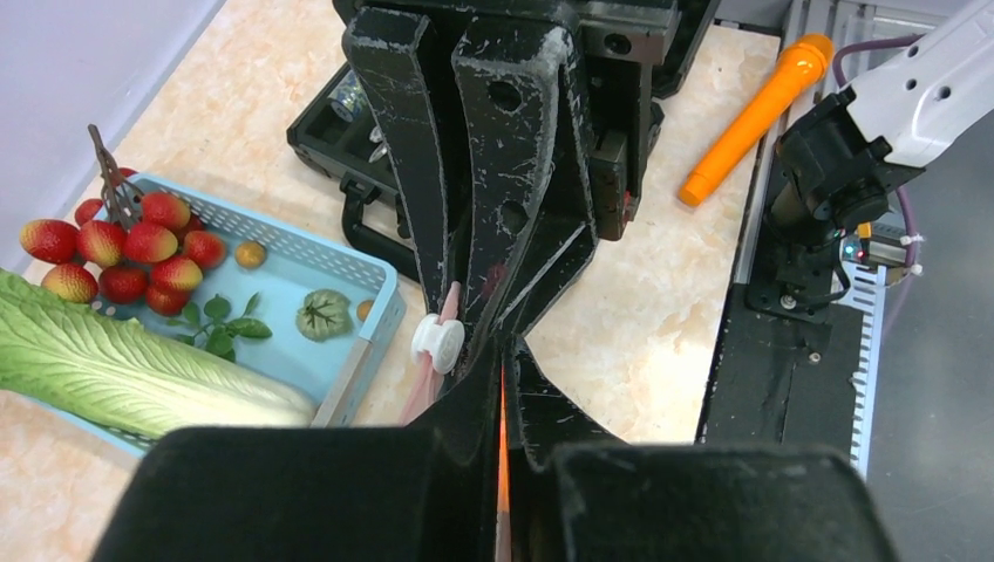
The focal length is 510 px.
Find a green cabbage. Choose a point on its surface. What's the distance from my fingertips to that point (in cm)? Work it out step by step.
Where the fingertips would meet: pixel (505, 347), depth ~ 14.9 cm
Green cabbage: pixel (84, 362), depth ~ 36.7 cm
Ahead = object depth - fingertip depth = 36.7 - 14.9 = 21.8 cm
Right of the fingertips ~ -30.8 cm
Down from the fingertips ~ 4.0 cm
Distance = sqrt(ahead**2 + right**2 + down**2) = sqrt(21.8**2 + (-30.8)**2 + 4.0**2) = 37.9 cm
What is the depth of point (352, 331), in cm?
48.7
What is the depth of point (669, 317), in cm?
47.1
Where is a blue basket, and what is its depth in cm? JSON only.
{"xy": [315, 371], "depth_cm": 47.4}
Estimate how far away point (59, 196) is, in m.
0.584
